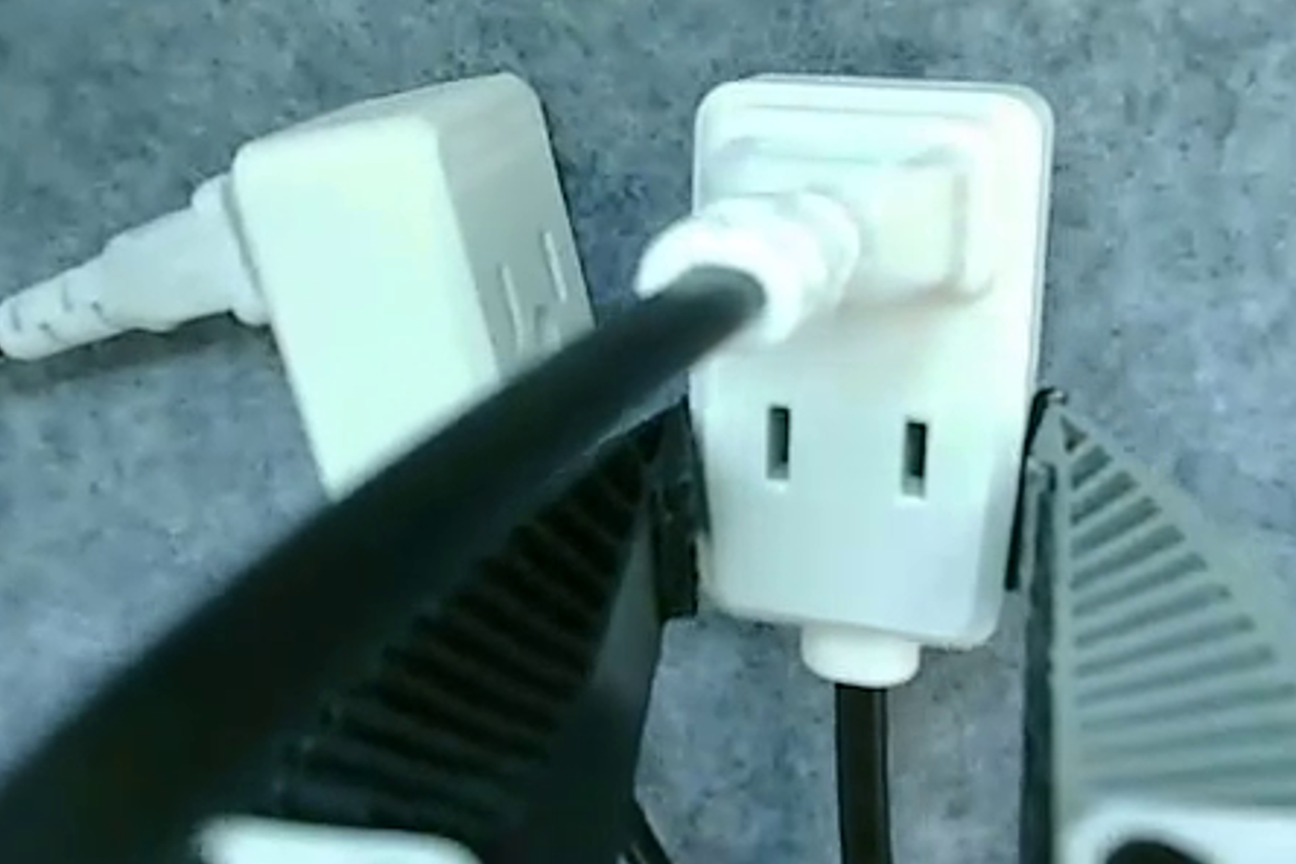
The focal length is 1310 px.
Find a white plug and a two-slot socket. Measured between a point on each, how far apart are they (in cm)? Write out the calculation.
White plug: at (859, 427), depth ≈ 12.0 cm
Two-slot socket: at (774, 415), depth ≈ 12.3 cm
Difference across the image ≈ 0.8 cm
Depth difference = 12.3 - 12.0 = 0.3 cm
Straight-line distance = √(difference across the image² + depth difference²) = √(0.8² + 0.3²) = 0.9 cm
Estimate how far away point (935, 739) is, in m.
0.149
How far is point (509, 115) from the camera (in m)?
0.128
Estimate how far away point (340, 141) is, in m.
0.115
